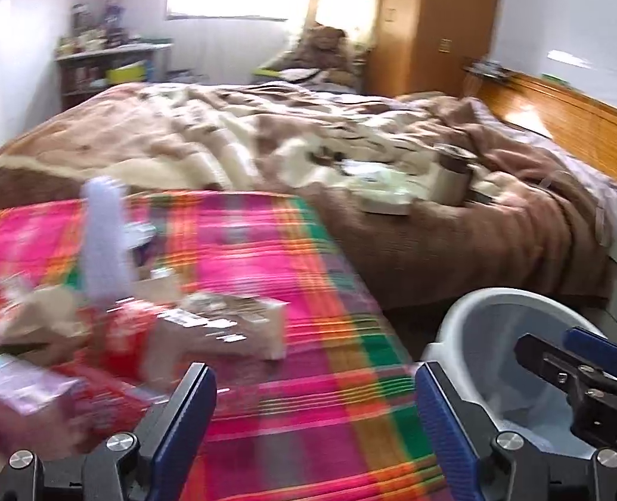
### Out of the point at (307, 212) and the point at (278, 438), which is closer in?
the point at (278, 438)

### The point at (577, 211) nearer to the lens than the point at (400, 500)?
no

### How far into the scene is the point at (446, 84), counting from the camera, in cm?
approx. 189.9 cm

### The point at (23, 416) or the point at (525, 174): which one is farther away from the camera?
the point at (525, 174)

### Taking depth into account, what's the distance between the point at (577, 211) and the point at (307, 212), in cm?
approx. 77.3 cm

